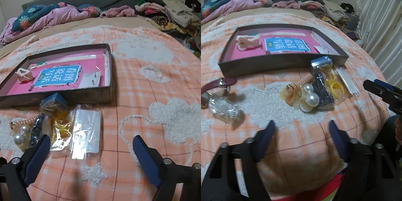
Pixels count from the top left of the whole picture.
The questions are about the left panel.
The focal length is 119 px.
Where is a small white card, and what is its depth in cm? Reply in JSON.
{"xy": [91, 79], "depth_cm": 24.8}
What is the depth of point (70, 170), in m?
0.146
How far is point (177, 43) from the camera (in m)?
0.382
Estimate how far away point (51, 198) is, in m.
0.120
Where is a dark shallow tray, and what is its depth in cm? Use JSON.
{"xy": [88, 95], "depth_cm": 19.6}
